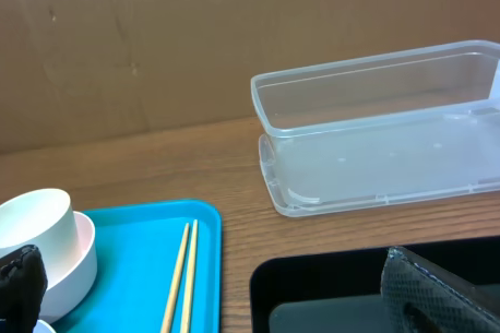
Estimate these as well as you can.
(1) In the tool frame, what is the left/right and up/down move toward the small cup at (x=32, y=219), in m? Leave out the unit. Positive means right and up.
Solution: -0.156, -0.121
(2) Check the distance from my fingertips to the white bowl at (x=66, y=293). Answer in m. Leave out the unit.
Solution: 0.256
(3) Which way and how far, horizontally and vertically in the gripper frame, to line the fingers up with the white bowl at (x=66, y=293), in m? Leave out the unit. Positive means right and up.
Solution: -0.124, -0.173
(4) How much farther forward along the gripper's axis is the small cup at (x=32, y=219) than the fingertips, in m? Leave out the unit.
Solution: 0.172
